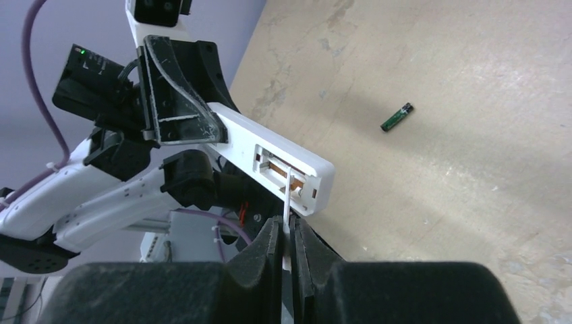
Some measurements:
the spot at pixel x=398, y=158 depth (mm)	342
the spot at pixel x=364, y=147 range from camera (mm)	383
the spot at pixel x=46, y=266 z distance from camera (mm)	455
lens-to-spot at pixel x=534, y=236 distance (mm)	236
